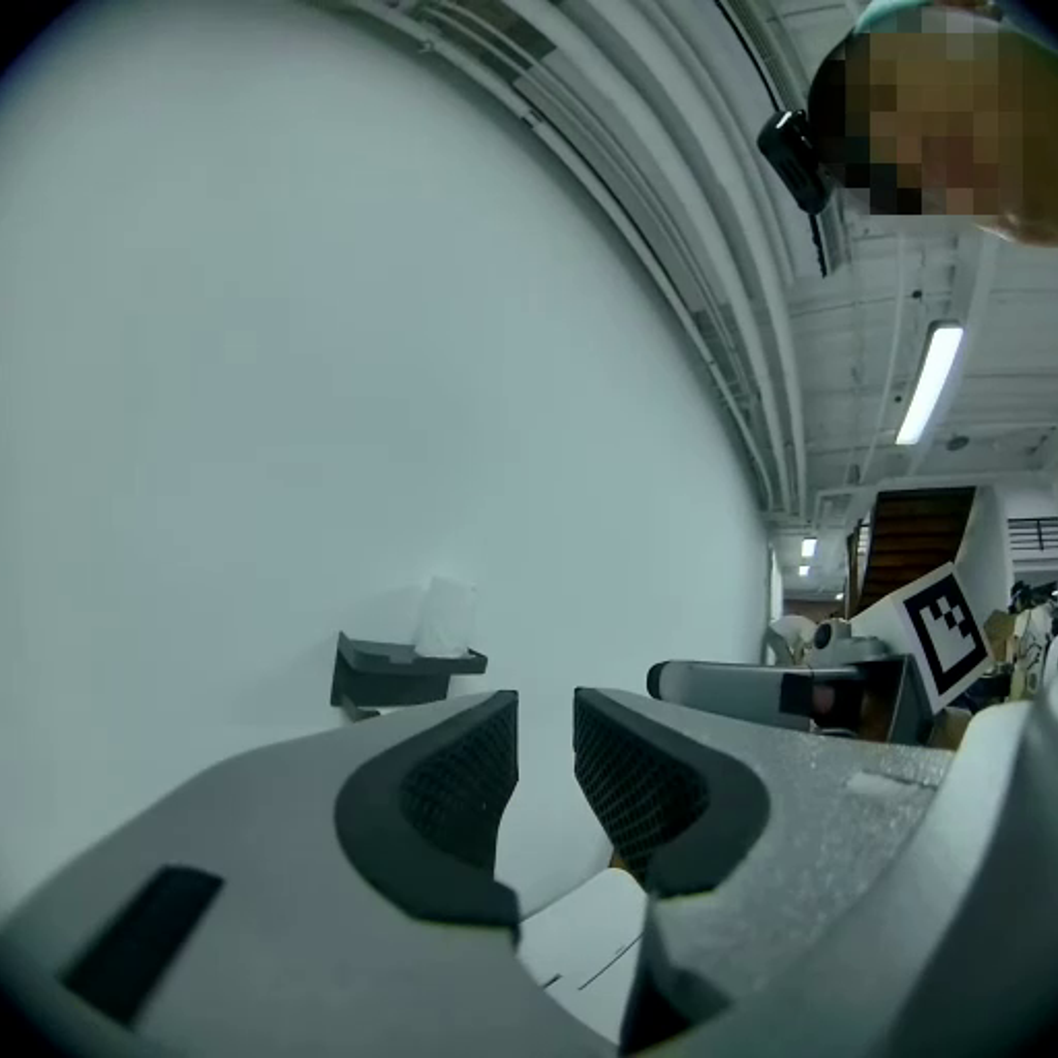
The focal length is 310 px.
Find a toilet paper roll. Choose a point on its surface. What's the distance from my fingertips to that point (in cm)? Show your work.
Where the fingertips would meet: pixel (575, 672), depth ≈ 11.0 cm
Toilet paper roll: pixel (445, 627), depth ≈ 37.3 cm
Forward = object depth − fingertip depth = 37.3 − 11.0 = 26.3 cm
Right of the fingertips ≈ -14.6 cm
Down from the fingertips ≈ 7.1 cm
Straight-line distance = √(forward² + right² + down²) = √(26.3² + (-14.6)² + 7.1²) = 30.9 cm
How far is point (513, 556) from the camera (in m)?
0.575
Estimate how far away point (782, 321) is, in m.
1.189
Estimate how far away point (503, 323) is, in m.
0.575
